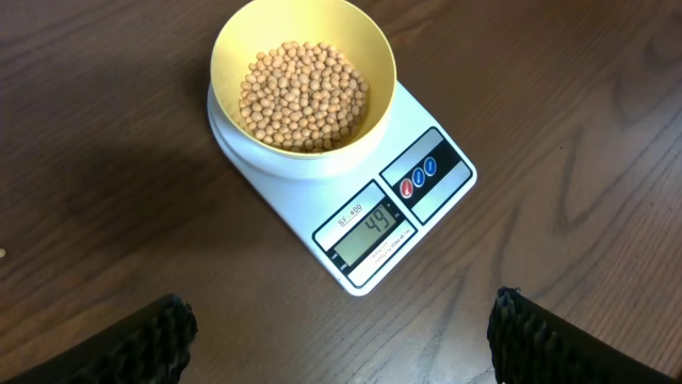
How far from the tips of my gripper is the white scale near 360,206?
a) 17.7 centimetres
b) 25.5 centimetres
a)

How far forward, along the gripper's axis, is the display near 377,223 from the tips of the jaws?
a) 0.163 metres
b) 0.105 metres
a)

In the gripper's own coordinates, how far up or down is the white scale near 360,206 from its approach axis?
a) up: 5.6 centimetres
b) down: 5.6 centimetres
b)

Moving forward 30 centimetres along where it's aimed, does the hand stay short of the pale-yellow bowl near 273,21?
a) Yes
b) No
b)

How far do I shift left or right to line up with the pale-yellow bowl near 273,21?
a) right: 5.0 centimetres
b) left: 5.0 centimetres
b)

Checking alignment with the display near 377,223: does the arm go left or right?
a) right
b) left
a)

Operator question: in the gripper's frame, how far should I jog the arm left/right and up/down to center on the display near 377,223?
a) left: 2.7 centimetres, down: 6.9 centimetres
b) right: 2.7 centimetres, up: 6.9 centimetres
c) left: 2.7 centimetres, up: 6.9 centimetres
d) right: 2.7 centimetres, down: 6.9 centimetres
d)

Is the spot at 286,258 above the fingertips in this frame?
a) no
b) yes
b)

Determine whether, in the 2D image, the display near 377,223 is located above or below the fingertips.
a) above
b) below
a)

